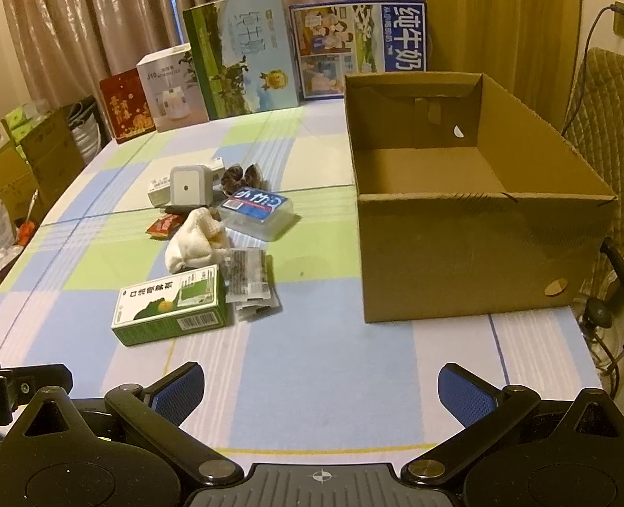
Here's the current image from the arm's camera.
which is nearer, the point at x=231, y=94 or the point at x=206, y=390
point at x=206, y=390

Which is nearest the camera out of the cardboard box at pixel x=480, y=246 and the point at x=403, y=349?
cardboard box at pixel x=480, y=246

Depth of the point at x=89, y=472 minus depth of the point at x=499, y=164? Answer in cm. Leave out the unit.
-40.2

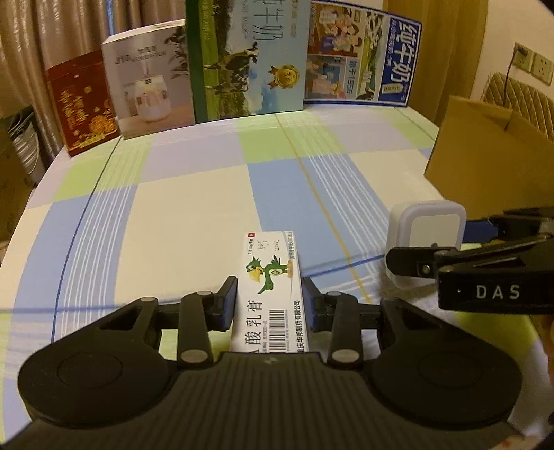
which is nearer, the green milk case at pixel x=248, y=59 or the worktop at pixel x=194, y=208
worktop

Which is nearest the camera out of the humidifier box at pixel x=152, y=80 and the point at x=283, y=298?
point at x=283, y=298

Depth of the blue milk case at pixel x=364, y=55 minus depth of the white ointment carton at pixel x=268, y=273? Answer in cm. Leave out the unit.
27.1

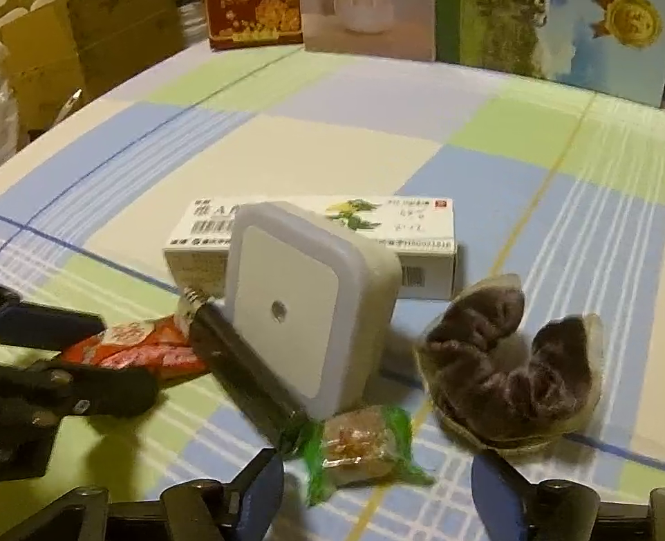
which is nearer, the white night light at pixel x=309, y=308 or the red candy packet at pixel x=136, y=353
white night light

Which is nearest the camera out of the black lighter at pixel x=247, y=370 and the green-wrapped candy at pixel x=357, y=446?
green-wrapped candy

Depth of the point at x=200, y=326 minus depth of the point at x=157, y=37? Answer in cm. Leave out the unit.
-97.8

